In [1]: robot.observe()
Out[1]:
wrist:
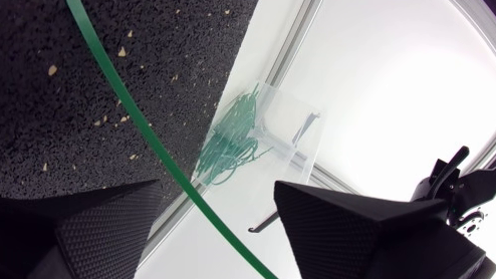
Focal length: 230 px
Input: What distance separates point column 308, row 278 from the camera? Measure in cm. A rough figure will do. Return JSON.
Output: {"value_cm": 8}
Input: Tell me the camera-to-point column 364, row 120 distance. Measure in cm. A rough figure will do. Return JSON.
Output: {"value_cm": 62}
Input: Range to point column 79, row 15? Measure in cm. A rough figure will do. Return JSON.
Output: {"value_cm": 6}
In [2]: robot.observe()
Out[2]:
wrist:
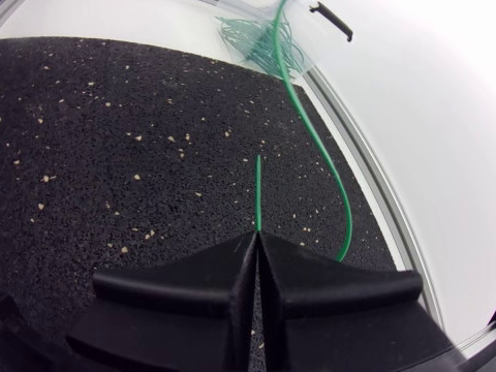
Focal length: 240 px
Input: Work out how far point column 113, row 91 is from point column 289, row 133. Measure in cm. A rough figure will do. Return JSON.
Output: {"value_cm": 24}
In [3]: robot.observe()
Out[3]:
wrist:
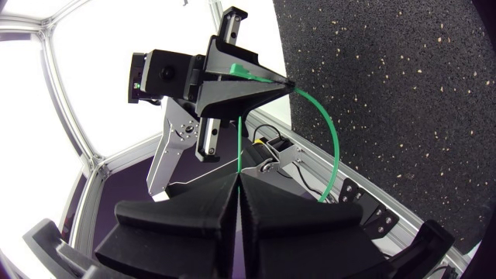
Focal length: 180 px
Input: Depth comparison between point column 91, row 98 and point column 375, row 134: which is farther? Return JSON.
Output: {"value": "point column 91, row 98"}
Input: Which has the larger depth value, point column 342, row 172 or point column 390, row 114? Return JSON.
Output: {"value": "point column 342, row 172"}
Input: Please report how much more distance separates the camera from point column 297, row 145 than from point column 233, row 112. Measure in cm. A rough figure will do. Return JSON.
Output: {"value_cm": 30}
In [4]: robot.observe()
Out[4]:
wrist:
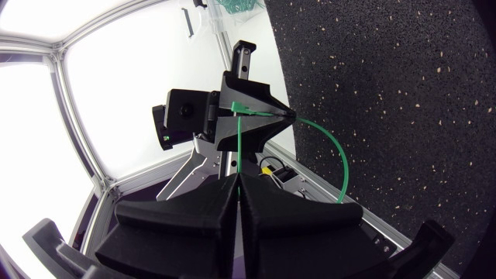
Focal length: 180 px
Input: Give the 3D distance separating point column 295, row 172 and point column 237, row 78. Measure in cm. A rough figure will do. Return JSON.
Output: {"value_cm": 39}
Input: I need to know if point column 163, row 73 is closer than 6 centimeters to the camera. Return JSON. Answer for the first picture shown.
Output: {"value": false}
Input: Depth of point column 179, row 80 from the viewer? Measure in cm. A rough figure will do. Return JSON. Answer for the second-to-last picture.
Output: {"value_cm": 16}
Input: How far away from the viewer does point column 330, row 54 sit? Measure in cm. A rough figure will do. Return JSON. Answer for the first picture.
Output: {"value_cm": 56}
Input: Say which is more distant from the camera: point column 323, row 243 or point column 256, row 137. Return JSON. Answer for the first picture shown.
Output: {"value": "point column 256, row 137"}
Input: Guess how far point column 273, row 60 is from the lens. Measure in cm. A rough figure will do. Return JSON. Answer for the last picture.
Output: {"value_cm": 44}
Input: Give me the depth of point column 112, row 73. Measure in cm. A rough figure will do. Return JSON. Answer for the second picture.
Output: {"value_cm": 20}
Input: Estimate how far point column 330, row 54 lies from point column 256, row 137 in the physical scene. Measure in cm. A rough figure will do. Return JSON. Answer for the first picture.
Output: {"value_cm": 36}
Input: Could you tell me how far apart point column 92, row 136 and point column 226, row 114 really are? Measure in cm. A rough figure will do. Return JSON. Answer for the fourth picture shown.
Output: {"value_cm": 77}
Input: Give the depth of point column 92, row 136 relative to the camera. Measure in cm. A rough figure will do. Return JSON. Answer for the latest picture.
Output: {"value_cm": 59}
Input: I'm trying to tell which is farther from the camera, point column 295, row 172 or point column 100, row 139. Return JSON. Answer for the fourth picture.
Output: {"value": "point column 100, row 139"}
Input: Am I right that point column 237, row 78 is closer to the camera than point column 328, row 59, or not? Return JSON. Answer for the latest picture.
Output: {"value": true}
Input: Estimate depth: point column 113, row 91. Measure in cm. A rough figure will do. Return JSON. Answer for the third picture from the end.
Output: {"value_cm": 19}
